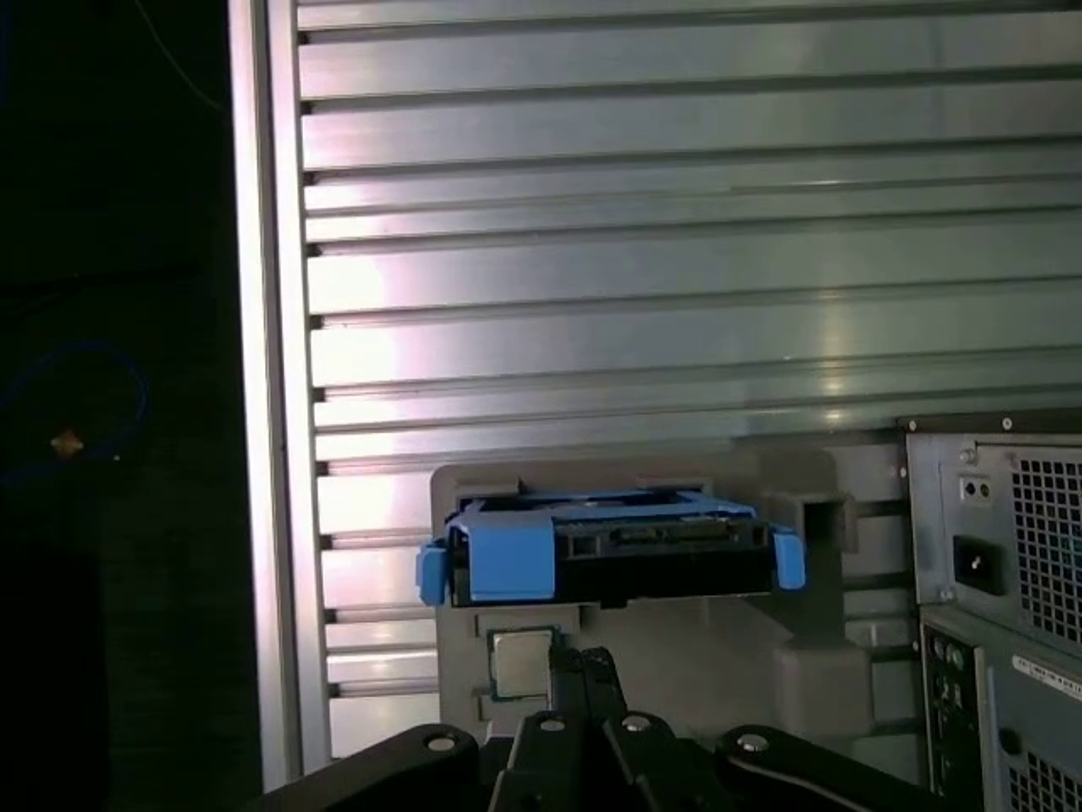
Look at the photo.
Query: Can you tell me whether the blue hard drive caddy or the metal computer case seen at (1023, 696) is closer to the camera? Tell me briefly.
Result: The blue hard drive caddy, it seems.
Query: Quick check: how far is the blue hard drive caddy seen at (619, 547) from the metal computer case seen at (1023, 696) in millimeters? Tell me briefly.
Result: Estimated: 206 mm.
